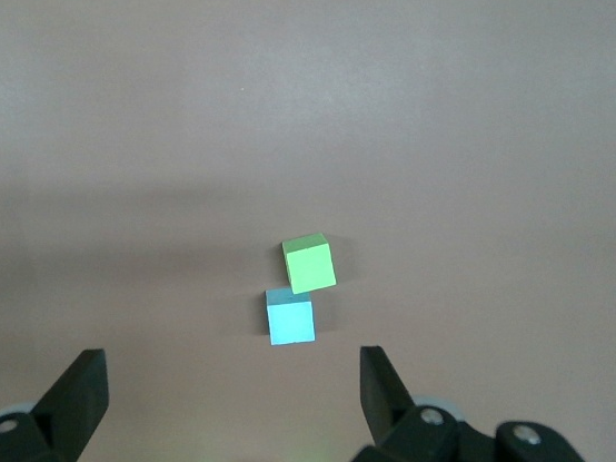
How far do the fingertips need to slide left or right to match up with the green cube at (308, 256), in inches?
3.0 inches to the right

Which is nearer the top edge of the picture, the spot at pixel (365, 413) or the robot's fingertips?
the robot's fingertips

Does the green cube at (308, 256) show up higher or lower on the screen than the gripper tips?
higher

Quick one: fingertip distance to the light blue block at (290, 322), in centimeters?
44.5 centimeters

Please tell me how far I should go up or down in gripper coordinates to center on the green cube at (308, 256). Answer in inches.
2.6 inches down

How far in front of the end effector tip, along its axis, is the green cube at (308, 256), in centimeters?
40.3 centimeters

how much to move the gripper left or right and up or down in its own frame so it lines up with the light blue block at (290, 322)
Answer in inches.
2.1 inches to the right / 6.4 inches down

